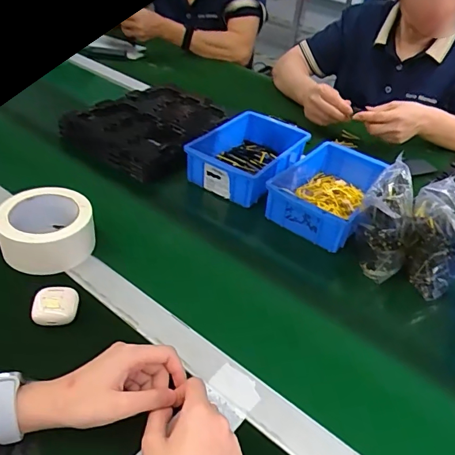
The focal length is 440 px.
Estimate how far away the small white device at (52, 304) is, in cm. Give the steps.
Edges: (31, 306), (78, 306)
Physical size ~ 5.1 cm
Size in pixels = 78 - 31 = 47 px
Distance from the camera = focal length * physical size / size in pixels = 440 * 5.1 / 47 = 47.7 cm
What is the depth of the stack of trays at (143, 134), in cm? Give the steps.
Edges: (81, 153), (221, 108)
Physical size ~ 27.3 cm
Size in pixels = sqrt((221 - 81)**2 + (153 - 108)**2) = 147 px
Distance from the camera = focal length * physical size / size in pixels = 440 * 27.3 / 147 = 81.7 cm
